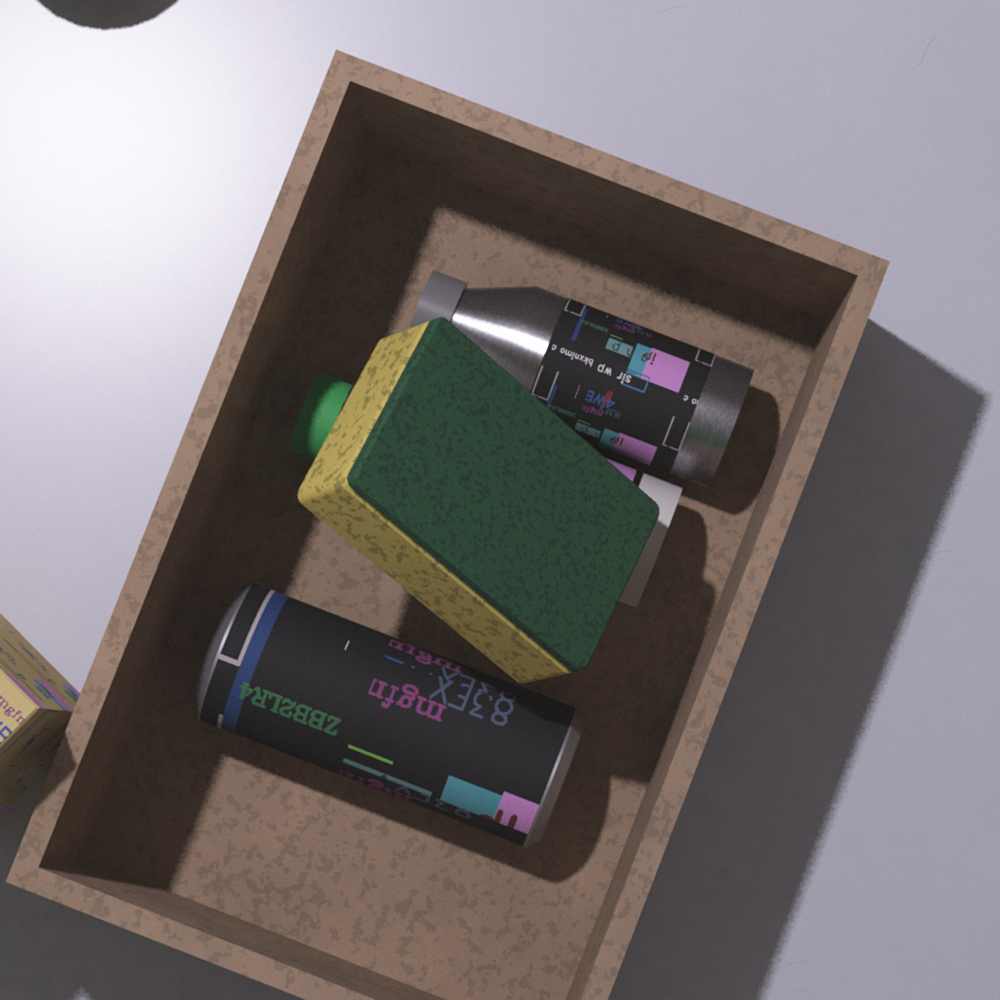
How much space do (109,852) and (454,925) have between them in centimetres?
12.9

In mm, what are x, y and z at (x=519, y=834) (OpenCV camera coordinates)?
(7, 119, 1199)

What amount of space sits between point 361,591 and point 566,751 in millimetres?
107

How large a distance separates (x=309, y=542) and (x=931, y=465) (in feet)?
0.760

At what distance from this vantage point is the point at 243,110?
1263 mm

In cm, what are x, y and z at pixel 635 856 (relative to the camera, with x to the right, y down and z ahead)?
(4.5, 11.8, 112.2)

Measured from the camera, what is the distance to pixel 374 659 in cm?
119.6

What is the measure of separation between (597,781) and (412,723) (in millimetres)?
87

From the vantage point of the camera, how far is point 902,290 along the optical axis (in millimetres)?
1257

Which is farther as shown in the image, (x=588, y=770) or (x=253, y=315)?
(x=588, y=770)

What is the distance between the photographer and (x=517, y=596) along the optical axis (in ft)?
3.703

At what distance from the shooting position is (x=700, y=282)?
4.114 feet

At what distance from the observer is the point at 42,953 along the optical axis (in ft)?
4.065

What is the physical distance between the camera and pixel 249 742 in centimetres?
124.2

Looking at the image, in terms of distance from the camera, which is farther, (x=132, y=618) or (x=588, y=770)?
(x=588, y=770)

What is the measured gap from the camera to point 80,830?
1199 mm

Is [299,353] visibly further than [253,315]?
Yes
